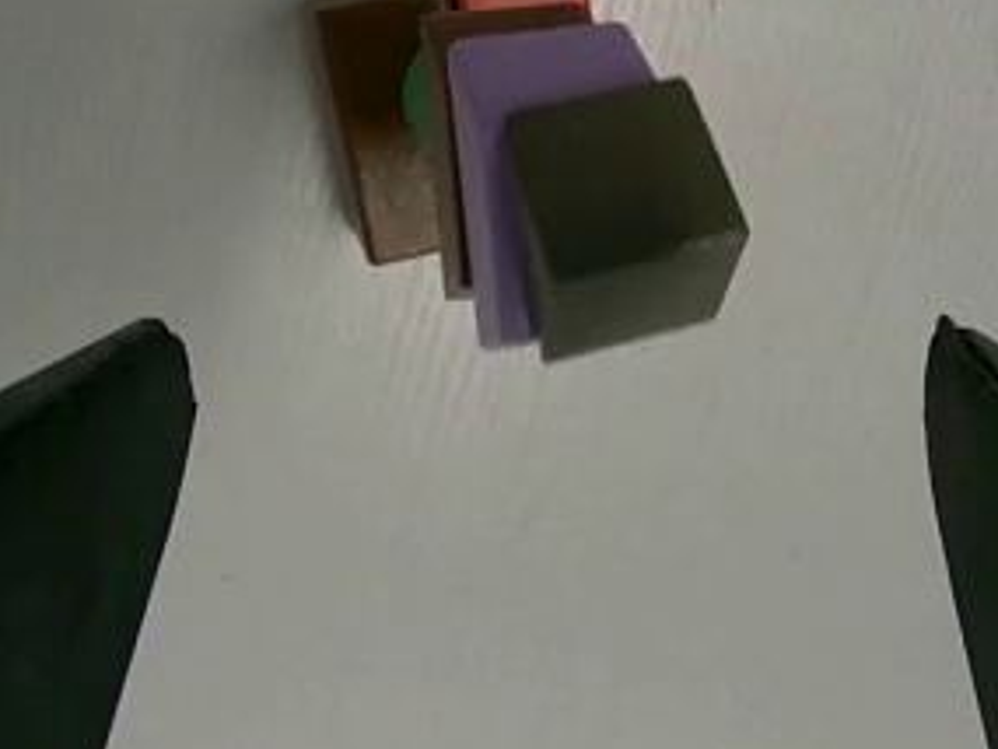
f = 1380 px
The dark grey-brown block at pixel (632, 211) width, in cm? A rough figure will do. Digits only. 3
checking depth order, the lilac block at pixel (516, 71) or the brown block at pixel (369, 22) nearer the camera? lilac block
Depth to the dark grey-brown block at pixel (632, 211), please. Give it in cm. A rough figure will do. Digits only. 19
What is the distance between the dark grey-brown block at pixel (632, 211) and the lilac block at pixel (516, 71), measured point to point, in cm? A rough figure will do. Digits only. 3
